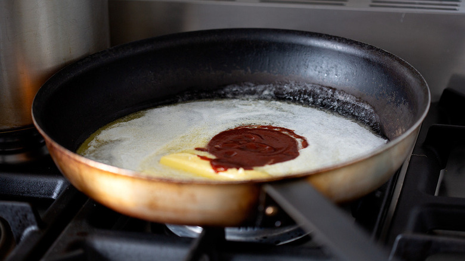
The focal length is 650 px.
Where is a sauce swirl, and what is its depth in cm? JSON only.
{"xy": [253, 146], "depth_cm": 44.8}
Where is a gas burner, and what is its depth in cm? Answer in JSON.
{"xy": [247, 233], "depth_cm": 39.4}
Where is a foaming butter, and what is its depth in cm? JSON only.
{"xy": [213, 117], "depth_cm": 49.5}
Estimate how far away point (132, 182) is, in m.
0.342
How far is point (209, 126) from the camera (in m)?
0.483
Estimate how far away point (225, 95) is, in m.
0.530
